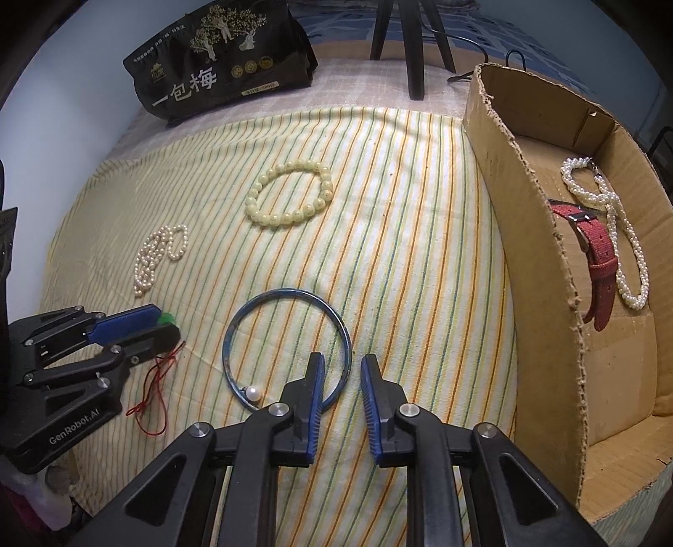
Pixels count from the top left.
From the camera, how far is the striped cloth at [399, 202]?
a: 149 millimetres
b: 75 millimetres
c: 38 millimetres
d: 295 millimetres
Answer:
a
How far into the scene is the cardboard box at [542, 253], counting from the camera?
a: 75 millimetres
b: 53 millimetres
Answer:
a
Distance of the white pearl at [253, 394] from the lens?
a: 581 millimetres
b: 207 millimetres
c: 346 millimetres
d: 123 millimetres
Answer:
d
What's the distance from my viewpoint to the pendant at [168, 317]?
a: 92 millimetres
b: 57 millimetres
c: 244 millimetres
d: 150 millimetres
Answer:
d
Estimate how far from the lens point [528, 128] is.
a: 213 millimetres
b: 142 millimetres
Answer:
b
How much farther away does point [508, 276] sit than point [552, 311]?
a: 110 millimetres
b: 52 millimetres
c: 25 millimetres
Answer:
b
